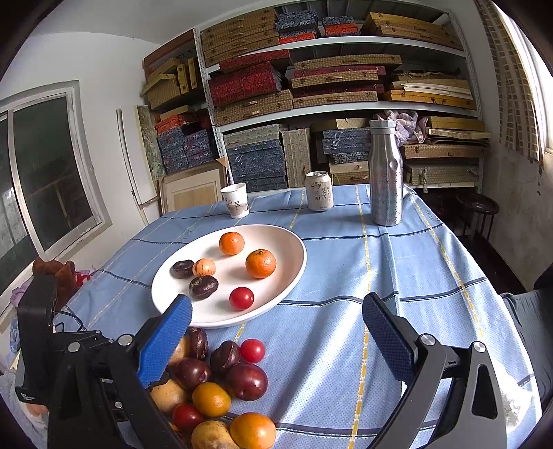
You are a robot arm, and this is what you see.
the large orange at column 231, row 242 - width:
4.7 centimetres
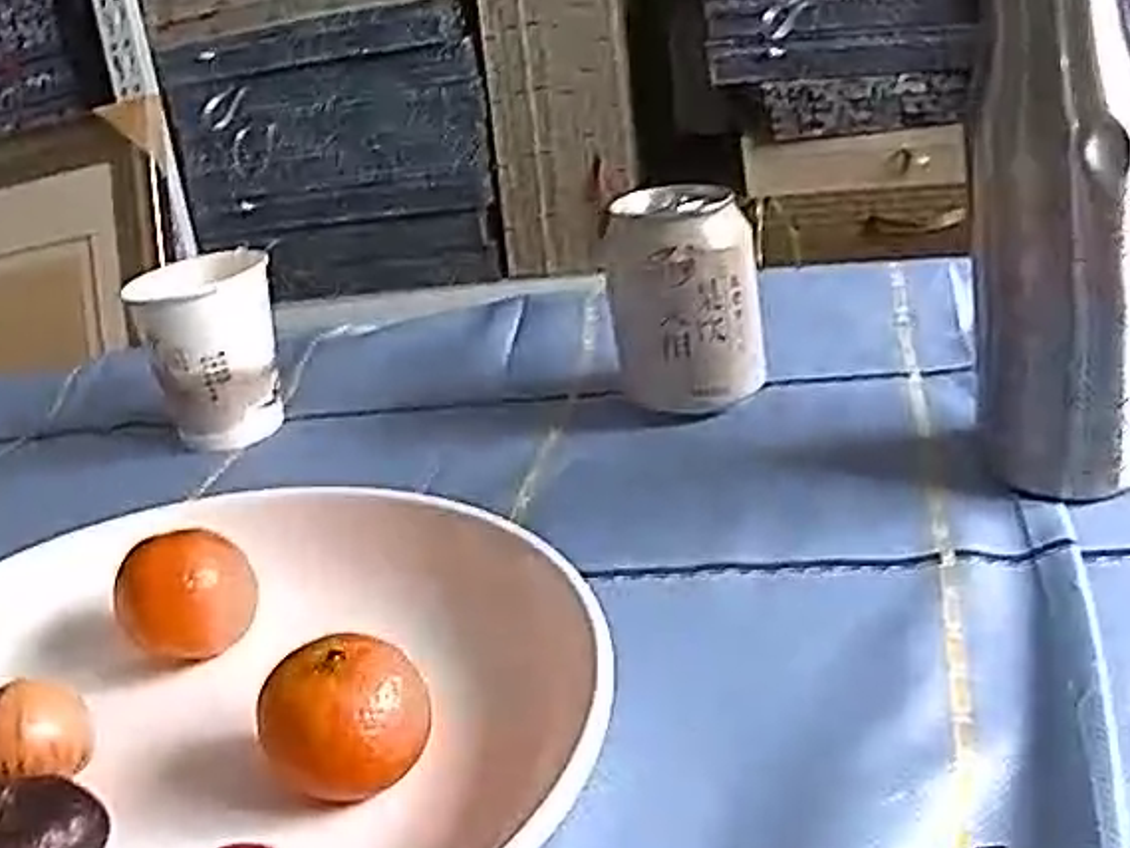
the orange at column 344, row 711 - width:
4.5 centimetres
